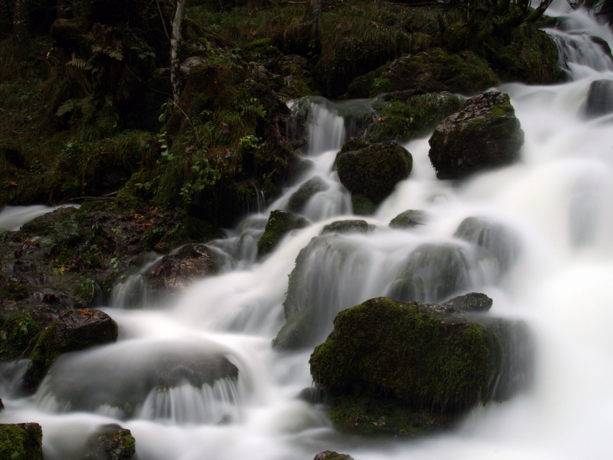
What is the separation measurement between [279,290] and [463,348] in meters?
2.53

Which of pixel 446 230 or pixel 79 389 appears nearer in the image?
pixel 79 389

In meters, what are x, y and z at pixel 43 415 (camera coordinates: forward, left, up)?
(3.81, 2.11, -1.49)

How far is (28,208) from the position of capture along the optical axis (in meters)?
8.84

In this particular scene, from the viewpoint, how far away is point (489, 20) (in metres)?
11.0

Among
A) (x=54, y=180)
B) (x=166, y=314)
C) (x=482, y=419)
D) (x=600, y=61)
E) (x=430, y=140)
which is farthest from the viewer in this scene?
(x=600, y=61)

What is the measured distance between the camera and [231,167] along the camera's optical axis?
7397mm

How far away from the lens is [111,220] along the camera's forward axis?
730cm

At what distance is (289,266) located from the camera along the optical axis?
19.5 ft

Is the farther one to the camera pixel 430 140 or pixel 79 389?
pixel 430 140

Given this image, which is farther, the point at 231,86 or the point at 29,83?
the point at 29,83

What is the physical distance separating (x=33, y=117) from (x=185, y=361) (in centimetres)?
995

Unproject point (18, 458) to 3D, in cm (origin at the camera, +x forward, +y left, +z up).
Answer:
(282, 171, -136)

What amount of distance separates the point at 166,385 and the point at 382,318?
1860 mm

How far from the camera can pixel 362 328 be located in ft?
13.2

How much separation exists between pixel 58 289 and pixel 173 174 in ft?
8.16

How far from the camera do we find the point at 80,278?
6.25 metres

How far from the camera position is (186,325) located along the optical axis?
547 centimetres

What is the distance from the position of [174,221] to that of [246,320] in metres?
2.57

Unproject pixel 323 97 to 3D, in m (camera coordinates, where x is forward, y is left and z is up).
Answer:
(10.22, -0.36, 2.79)

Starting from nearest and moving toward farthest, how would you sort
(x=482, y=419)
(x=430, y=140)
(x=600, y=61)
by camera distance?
(x=482, y=419)
(x=430, y=140)
(x=600, y=61)

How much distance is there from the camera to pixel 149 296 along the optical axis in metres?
5.88

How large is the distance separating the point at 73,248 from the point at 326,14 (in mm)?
8759
